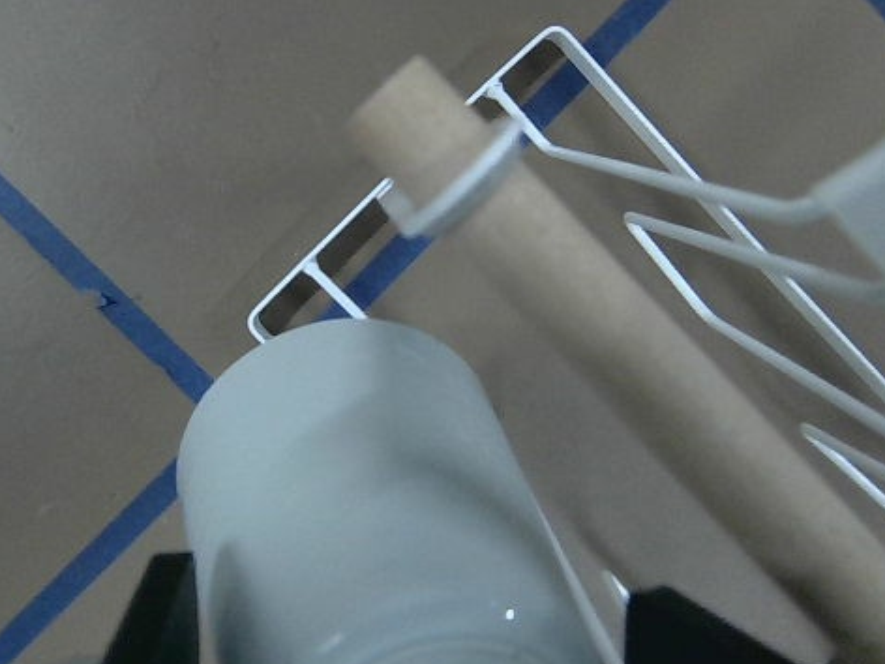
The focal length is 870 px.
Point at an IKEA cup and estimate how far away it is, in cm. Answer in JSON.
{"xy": [359, 475], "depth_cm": 14.7}
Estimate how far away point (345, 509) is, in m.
0.142
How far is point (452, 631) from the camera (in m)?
0.123
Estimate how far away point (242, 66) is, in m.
0.275
